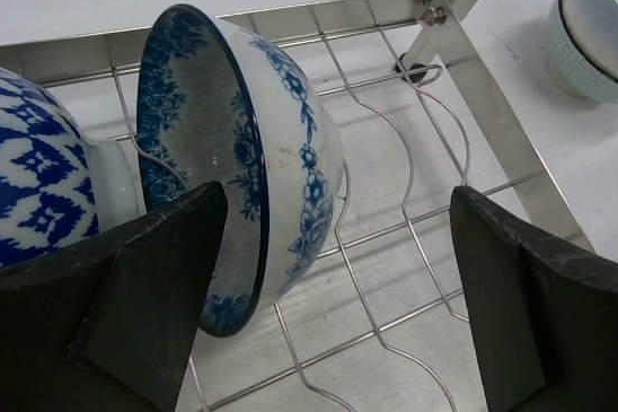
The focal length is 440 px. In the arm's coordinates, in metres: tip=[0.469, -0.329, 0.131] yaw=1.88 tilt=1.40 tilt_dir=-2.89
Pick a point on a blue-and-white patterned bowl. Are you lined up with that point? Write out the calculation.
Blue-and-white patterned bowl: pixel (230, 113)
Going straight down, the gripper lands at: (335, 195)
Offset right in the image ≈ -0.039 m
Offset up in the image ≈ 0.055 m
Image right, in the arm's axes = (cos(yaw), sin(yaw)) = (cos(1.88), sin(1.88)) = (-0.304, 0.953)
Image up, in the arm's axes = (-sin(yaw), cos(yaw)) = (-0.953, -0.304)
Move = offset right * image right + offset up * image up = -0.039 * (-0.304, 0.953) + 0.055 * (-0.953, -0.304) = (-0.041, -0.054) m
Target = tip + move = (0.469, -0.329) + (-0.041, -0.054) = (0.428, -0.383) m
Distance to move = sqrt((-0.041)^2 + (-0.054)^2) = 0.068 m
Lined up (within 0.02 m)? 0.068 >= 0.02, so no
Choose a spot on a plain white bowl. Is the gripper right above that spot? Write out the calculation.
Plain white bowl: pixel (601, 27)
Going straight down, the gripper lands at: (335, 195)
Offset right in the image ≈ 0.184 m
Offset up in the image ≈ 0.149 m
Image right, in the arm's axes = (cos(yaw), sin(yaw)) = (cos(1.88), sin(1.88)) = (-0.304, 0.953)
Image up, in the arm's axes = (-sin(yaw), cos(yaw)) = (-0.953, -0.304)
Move = offset right * image right + offset up * image up = 0.184 * (-0.304, 0.953) + 0.149 * (-0.953, -0.304) = (-0.198, 0.130) m
Target = tip + move = (0.469, -0.329) + (-0.198, 0.130) = (0.271, -0.199) m
Distance to move = sqrt((-0.198)^2 + 0.130^2) = 0.237 m
Lined up (within 0.02 m)? 0.237 >= 0.02, so no
